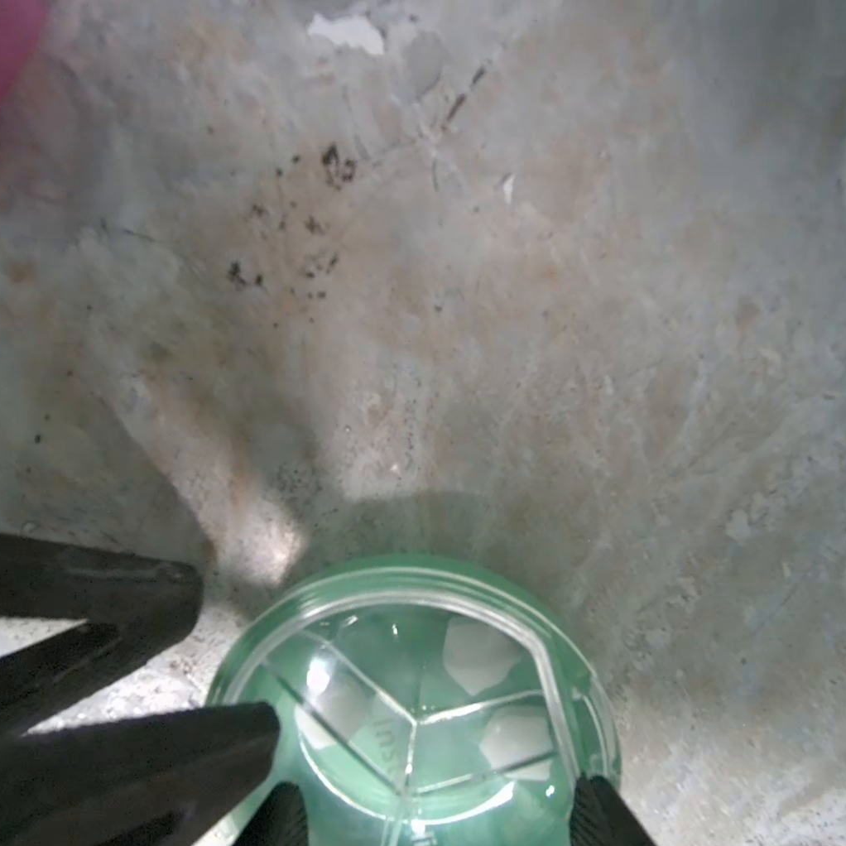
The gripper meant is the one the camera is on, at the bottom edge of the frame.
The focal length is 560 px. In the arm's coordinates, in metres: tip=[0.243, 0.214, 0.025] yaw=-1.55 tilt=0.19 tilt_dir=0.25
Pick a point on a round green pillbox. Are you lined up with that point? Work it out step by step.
Round green pillbox: pixel (417, 689)
Going straight down, the gripper lands at: (427, 738)
Error right in the image ≈ -0.002 m
Error up in the image ≈ 0.010 m
Image right, in the arm's axes = (cos(yaw), sin(yaw)) = (cos(-1.55), sin(-1.55)) = (0.021, -1.000)
Image up, in the arm's axes = (-sin(yaw), cos(yaw)) = (1.000, 0.021)
Move = error right × image right + error up × image up = -0.002 × (0.021, -1.000) + 0.010 × (1.000, 0.021) = (0.010, 0.002) m
Target = tip + move = (0.243, 0.214) + (0.010, 0.002) = (0.253, 0.216) m
Length of the move = √(0.010² + 0.002²) = 0.010 m
Lined up (within 0.02 m)? 0.010 < 0.02, so yes
